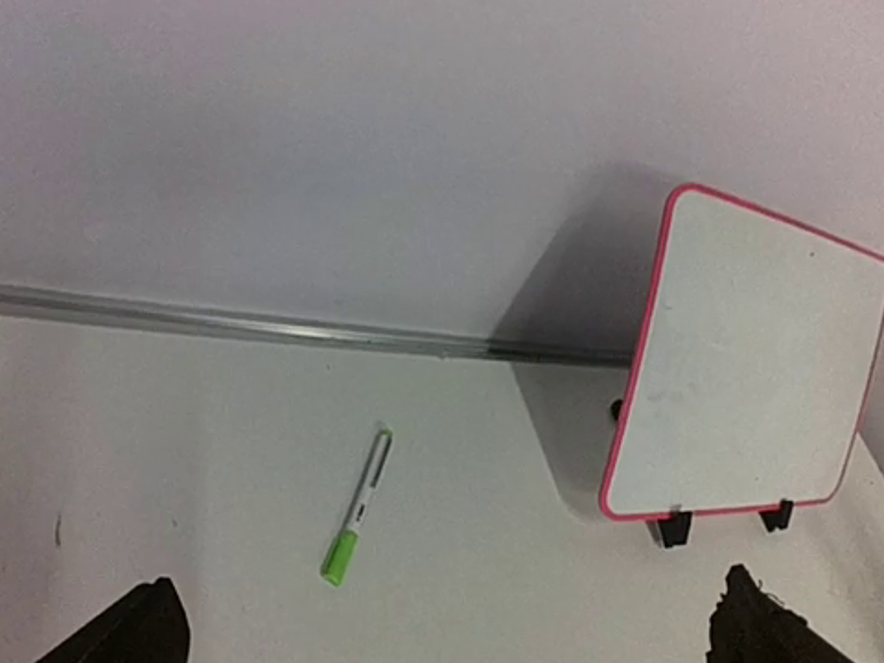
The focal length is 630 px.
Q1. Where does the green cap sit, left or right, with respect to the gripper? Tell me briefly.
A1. Should be left.

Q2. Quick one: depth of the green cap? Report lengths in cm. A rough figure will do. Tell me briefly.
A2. I'd say 41 centimetres.

